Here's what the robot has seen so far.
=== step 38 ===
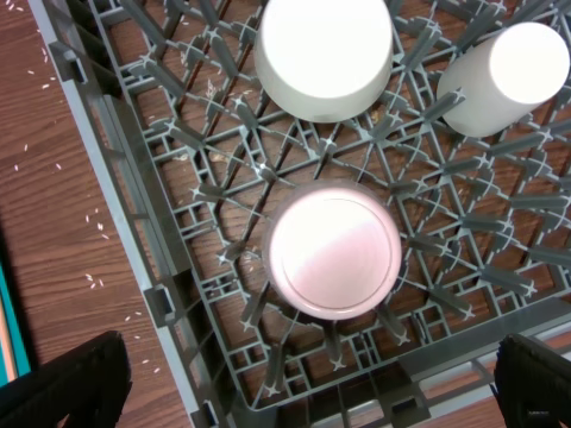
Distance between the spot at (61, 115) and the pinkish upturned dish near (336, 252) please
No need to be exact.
~12 in
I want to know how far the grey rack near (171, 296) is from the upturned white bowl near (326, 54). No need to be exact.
Estimated: 9 in.
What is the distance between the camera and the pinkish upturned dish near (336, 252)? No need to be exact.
11 in, roughly.
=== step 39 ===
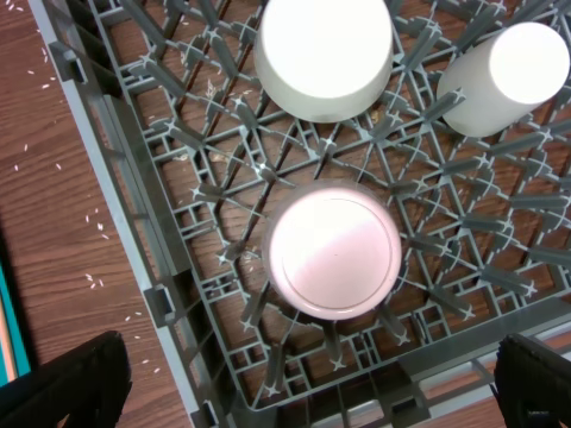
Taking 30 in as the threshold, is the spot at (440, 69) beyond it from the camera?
no
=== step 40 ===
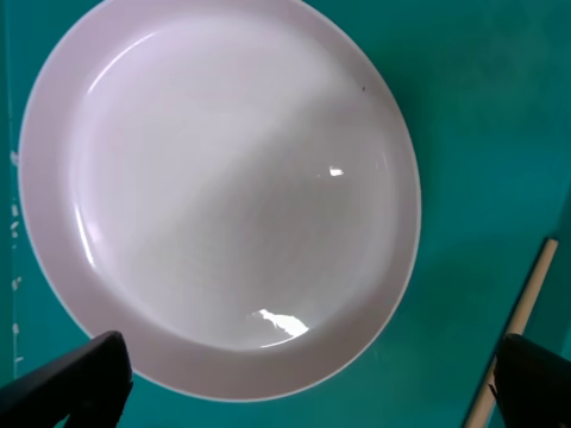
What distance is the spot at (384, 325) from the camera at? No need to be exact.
Somewhere near 7 in.
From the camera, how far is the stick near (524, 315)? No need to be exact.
Its depth is about 6 in.
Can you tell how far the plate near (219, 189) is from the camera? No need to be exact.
I'd say 7 in.
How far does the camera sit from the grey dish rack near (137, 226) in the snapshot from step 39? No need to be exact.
I'd estimate 12 in.
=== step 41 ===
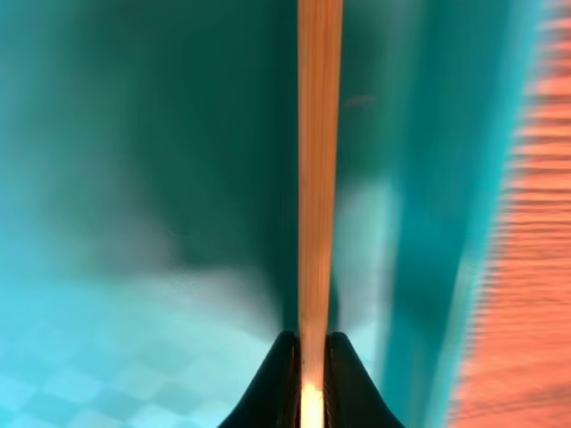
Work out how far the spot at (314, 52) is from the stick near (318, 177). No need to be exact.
~1 in
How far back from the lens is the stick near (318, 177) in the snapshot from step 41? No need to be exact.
It's 3 in away.
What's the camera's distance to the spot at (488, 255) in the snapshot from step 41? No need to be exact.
About 4 in from the camera.
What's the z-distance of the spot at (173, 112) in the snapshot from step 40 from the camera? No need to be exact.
I'd say 7 in.
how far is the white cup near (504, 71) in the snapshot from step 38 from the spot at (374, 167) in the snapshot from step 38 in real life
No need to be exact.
About 6 in apart.
